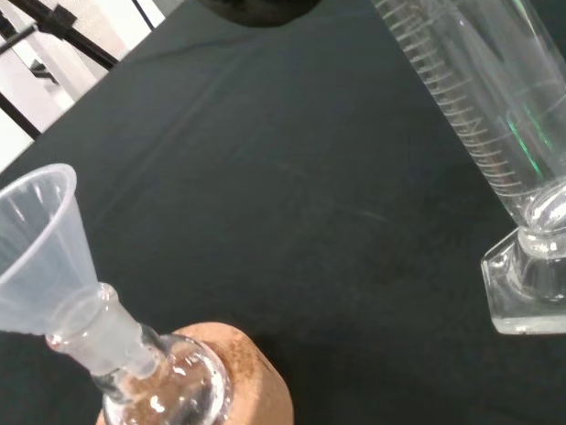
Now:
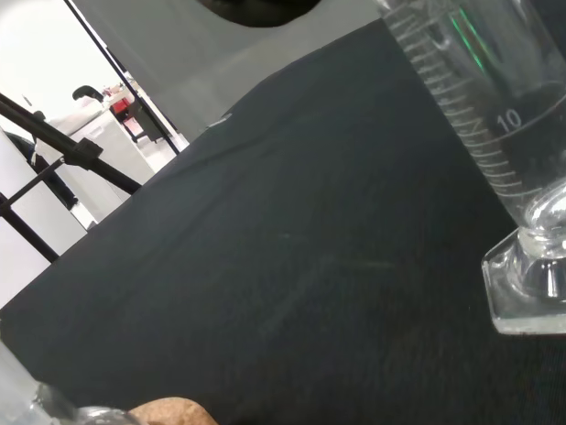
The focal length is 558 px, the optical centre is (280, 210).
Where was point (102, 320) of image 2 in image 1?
[110, 217]
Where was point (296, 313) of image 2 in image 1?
[302, 248]
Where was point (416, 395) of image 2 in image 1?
[403, 335]
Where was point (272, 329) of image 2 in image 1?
[281, 258]
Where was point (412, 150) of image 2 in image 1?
[404, 97]
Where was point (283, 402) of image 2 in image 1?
[297, 325]
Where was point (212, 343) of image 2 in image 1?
[228, 262]
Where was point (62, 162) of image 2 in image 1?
[35, 29]
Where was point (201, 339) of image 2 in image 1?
[217, 256]
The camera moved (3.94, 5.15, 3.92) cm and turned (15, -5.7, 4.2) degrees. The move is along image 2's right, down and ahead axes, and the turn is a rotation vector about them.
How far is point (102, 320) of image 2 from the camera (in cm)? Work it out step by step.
Match in image 1: (110, 217)
Lens distortion: small
With the camera's turn undone = (110, 217) rotated by (-15, 5.7, -4.2) degrees = (170, 376)
Parallax in x = 170 − 102 = 68 px
Pixels from centre = 170 − 280 = -110 px
Depth = (focal length × move right − pixels from centre × move ahead) / parallax = (558 × 3.94 − (-110) × 3.92) / 68 = (2198.52 − (-431.2)) / 68 = 2629.72 / 68 = 38.7 cm
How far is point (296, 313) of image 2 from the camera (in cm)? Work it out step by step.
Match in image 1: (302, 248)
Lens distortion: small
With the camera's turn undone = (302, 248) rotated by (-15, 5.7, -4.2) degrees = (370, 398)
Parallax in y = 398 − 313 = 85 px
Pixels from centre = 398 − 210 = 188 px
Depth = (focal length × move down − pixels from centre × move ahead) / parallax = (558 × 5.15 − 188 × 3.92) / 85 = (2873.7 − 736.96) / 85 = 2136.74 / 85 = 25.1 cm
